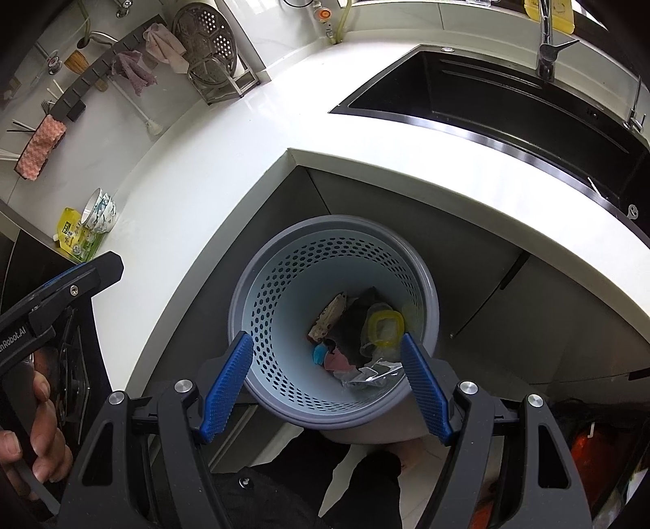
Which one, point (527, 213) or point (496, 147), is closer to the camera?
point (527, 213)

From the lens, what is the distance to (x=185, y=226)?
338 mm

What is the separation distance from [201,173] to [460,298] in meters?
0.563

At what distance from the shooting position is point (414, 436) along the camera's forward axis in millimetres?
406

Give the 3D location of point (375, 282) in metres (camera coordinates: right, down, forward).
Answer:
(0.092, 0.010, 0.455)

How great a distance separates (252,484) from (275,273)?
0.292m

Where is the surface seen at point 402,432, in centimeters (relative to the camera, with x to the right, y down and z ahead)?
(15.2, 30.9, 41.1)

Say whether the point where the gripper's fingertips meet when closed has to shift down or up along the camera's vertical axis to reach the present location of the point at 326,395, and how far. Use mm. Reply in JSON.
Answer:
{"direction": "down", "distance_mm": 147}

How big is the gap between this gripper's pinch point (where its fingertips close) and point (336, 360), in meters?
0.363

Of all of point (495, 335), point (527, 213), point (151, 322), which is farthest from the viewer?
point (495, 335)

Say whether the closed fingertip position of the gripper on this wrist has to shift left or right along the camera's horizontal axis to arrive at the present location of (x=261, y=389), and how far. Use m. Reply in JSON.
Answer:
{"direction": "left", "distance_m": 0.081}

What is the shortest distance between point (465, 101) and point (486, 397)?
2.270ft

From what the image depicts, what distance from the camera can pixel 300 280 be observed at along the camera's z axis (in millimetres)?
426

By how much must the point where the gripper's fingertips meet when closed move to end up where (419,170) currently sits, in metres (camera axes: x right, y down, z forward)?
(0.098, -0.150, 0.107)

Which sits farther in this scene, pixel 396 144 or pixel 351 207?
pixel 351 207

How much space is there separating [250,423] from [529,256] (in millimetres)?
822

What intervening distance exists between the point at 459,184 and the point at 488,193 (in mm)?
32

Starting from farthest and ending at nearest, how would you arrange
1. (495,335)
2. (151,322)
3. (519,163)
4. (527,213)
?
(495,335) > (151,322) > (519,163) > (527,213)

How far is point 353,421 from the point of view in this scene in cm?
22.8

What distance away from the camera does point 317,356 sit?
1.608ft

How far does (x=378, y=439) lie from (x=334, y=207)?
1.545ft

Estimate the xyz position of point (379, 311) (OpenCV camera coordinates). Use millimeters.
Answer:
(105, 67, 482)

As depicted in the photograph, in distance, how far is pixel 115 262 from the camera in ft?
0.354

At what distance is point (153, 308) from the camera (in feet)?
0.963

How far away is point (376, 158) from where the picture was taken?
26.2 cm

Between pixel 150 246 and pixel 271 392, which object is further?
pixel 150 246

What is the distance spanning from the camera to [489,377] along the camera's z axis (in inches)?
27.46
